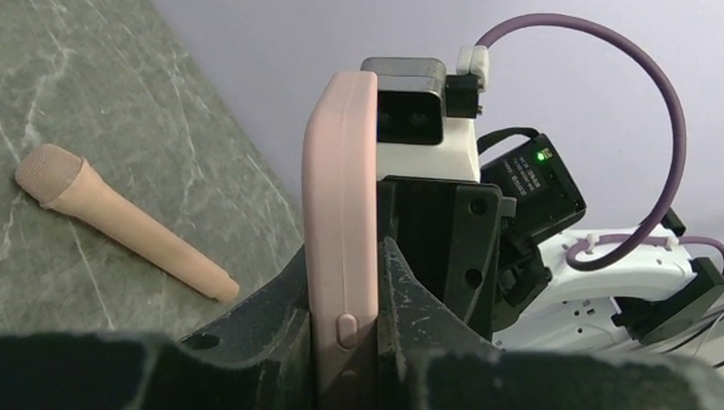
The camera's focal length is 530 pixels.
How far apart, point to point, are the spot at pixel (195, 21) and the spot at pixel (577, 374)?
A) 88.1 centimeters
B) 126.4 centimeters
C) 181.2 centimeters
D) 259.9 centimeters
Answer: A
Could you figure out which of the spot at pixel (577, 374) and the spot at pixel (22, 16) is farther away?
A) the spot at pixel (577, 374)
B) the spot at pixel (22, 16)
Answer: B
Depth estimate for the spot at pixel (623, 155), please.
A) 80.9 centimeters
B) 48.7 centimeters
Answer: A
depth from camera for the spot at pixel (265, 228)
A) 145.2 centimeters
B) 51.7 centimeters
C) 102.9 centimeters
D) 73.0 centimeters
Answer: D
Please give distance of the spot at pixel (22, 16) from the spot at pixel (402, 7).
A) 48.1 centimeters
B) 101.7 centimeters
C) 22.7 centimeters
Answer: A
